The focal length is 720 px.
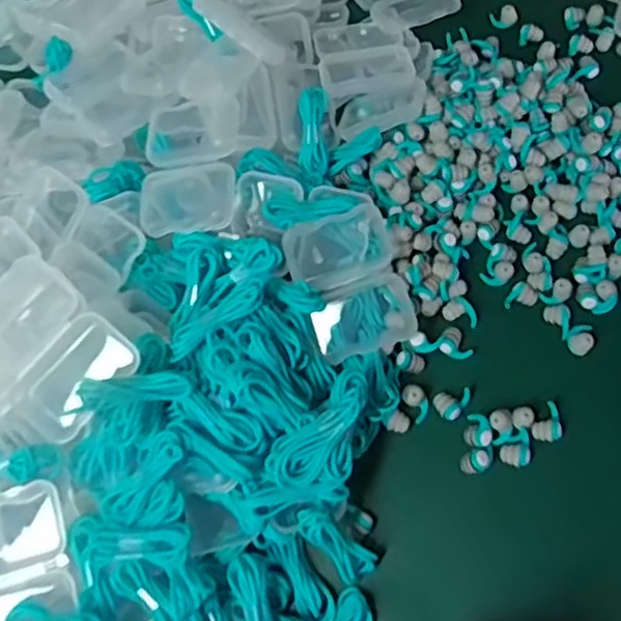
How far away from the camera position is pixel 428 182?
407 millimetres

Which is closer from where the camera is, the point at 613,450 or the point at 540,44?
the point at 613,450

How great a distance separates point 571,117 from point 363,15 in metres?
0.165

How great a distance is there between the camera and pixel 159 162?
406mm

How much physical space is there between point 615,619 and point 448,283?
18.0 centimetres

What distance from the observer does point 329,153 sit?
16.73 inches

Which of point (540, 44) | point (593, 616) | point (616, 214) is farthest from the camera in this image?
point (540, 44)

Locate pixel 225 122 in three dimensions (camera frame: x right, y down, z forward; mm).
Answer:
(-46, -105, 399)

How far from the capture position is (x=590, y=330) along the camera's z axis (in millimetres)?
373

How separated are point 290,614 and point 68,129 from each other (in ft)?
0.973

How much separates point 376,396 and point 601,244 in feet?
0.488

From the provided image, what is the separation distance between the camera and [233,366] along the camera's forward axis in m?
0.352

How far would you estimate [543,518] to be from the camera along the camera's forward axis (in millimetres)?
353

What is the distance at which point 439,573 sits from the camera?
0.365 meters

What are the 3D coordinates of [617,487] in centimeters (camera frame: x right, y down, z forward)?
(15.1, 8.7, 34.5)

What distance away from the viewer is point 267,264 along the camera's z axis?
0.382 metres

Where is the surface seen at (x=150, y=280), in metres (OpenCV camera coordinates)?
(-0.083, -0.018, 0.405)

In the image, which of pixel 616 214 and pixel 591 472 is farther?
pixel 616 214

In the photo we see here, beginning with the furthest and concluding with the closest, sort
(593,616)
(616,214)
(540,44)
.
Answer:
(540,44), (616,214), (593,616)

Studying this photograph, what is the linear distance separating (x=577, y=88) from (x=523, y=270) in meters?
0.129

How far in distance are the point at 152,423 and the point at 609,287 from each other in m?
0.242

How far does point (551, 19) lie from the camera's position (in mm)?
444
